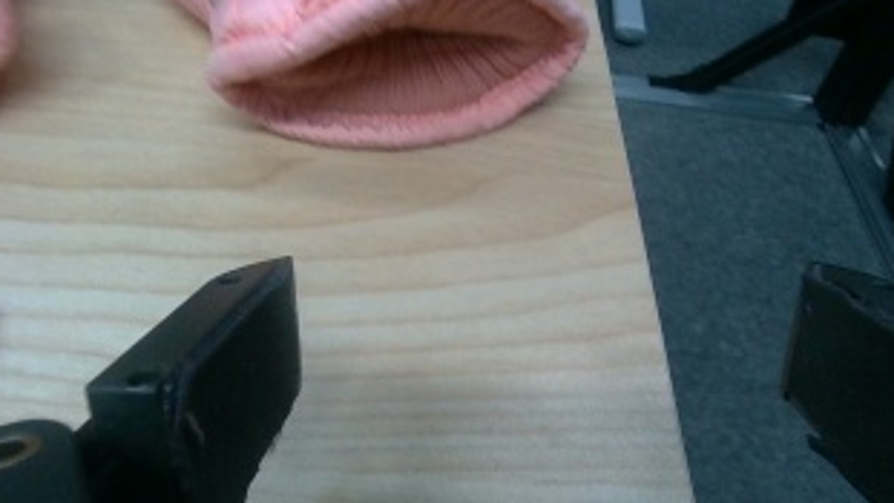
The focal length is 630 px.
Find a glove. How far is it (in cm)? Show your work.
Pixel: (337, 70)
Opposite edges: (214, 35), (584, 35)
Size in pixels = 584 - 214 = 370 px
Actual size ≈ 10.0 cm
Distance = focal length * actual size / size in pixels = 630 * 10.0 / 370 = 17.0 cm
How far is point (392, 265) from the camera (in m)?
0.149
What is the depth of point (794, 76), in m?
1.394
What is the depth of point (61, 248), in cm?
14.3
